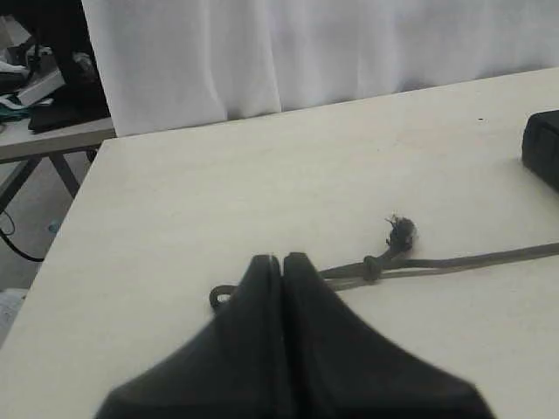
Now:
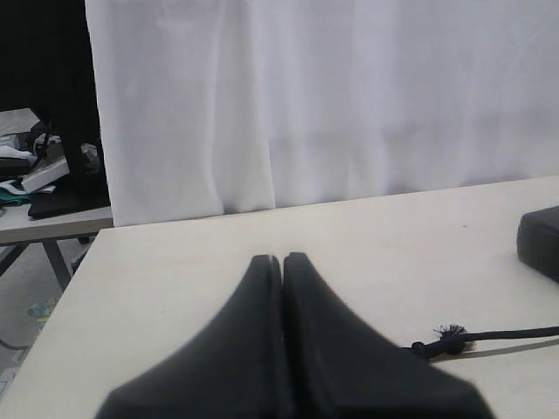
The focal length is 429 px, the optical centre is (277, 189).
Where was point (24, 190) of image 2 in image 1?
[22, 104]
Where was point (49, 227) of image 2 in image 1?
[52, 140]
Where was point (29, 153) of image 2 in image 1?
[22, 67]
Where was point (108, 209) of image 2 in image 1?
[109, 119]
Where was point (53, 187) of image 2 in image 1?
[51, 99]
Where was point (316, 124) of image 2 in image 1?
[322, 16]
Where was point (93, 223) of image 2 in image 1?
[96, 134]
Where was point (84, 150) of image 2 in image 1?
[76, 59]
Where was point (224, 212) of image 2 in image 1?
[228, 118]
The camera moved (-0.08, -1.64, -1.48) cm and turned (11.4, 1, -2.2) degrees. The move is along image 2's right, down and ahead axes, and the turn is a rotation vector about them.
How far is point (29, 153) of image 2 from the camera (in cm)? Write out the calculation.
In image 1: (22, 67)
Lens distortion: small
With the camera's turn undone = (22, 67) rotated by (-11.4, -1, 2.2) degrees = (25, 145)
Shift in y = 145 - 153 = -8 px, too small to triangulate
Depth ≈ 99.3 cm
